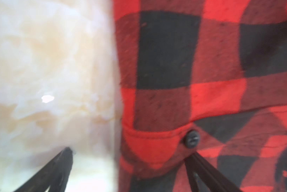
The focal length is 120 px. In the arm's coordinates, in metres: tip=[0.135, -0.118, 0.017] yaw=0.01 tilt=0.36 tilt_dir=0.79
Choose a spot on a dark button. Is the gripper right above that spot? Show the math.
Dark button: at (191, 139)
Where the gripper would land: (123, 144)
Offset right in the image: about 0.043 m
Offset up in the image: about 0.018 m
Image right, in the arm's axes = (cos(yaw), sin(yaw)) = (cos(0.01), sin(0.01)) = (1.000, 0.010)
Image up, in the arm's axes = (-sin(yaw), cos(yaw)) = (-0.010, 1.000)
Move = offset right * image right + offset up * image up = 0.043 * (1.000, 0.010) + 0.018 * (-0.010, 1.000) = (0.043, 0.018) m
New position = tip + move = (0.135, -0.118) + (0.043, 0.018) = (0.178, -0.100) m
Length of the move = sqrt(0.043^2 + 0.018^2) = 0.047 m
Lined up (within 0.02 m)? 0.047 >= 0.02, so no
